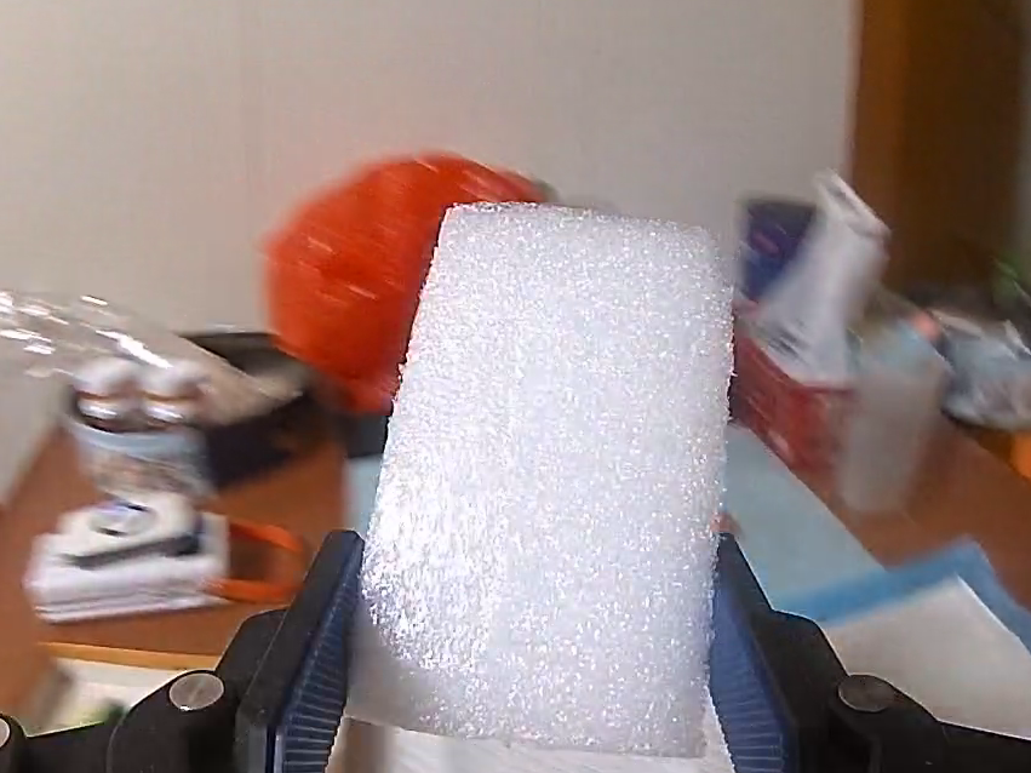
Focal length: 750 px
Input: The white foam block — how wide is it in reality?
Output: 50 mm
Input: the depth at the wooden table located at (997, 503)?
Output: 601 mm
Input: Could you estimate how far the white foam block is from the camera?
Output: 103 mm
